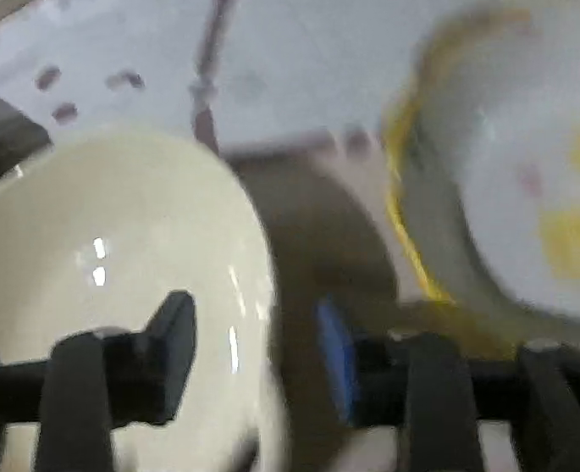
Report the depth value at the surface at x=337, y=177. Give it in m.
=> 0.282 m
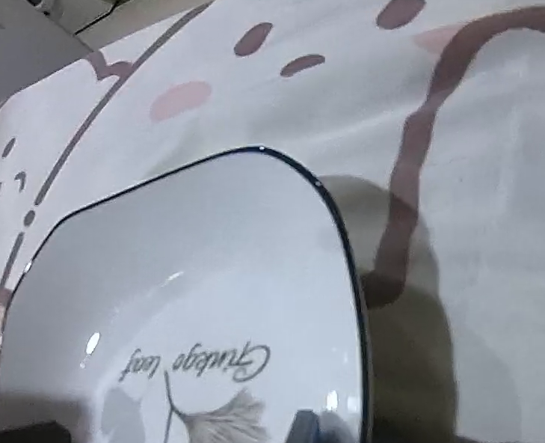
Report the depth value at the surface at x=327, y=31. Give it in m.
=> 0.272 m
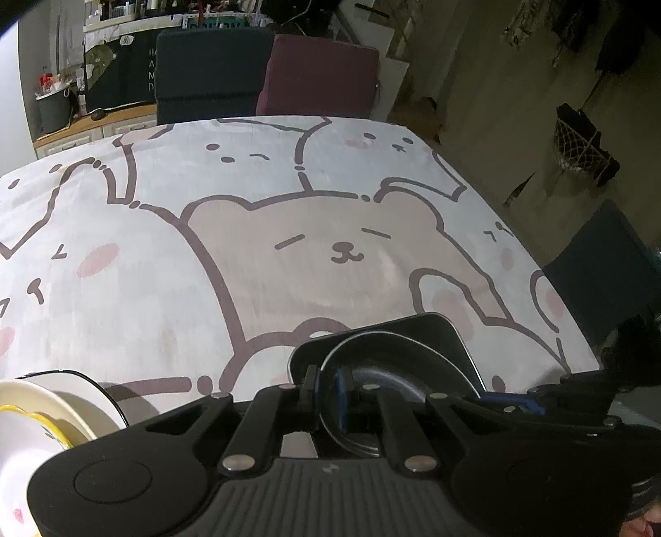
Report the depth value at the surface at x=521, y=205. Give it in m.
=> 2.077 m
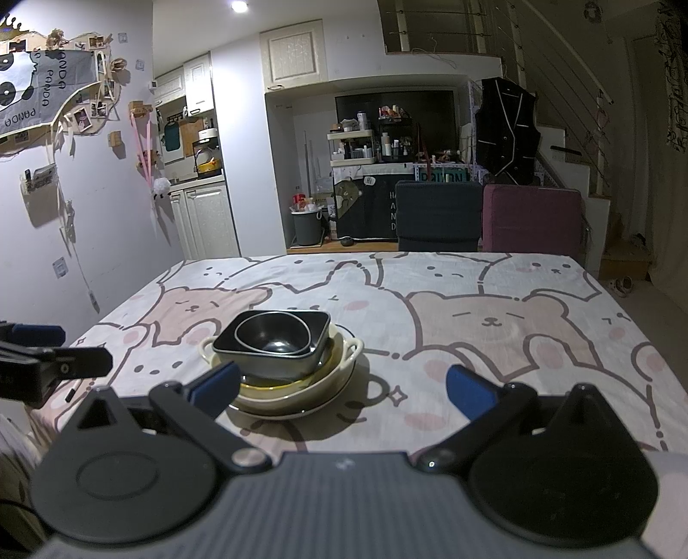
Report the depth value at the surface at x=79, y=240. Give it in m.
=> 0.842 m
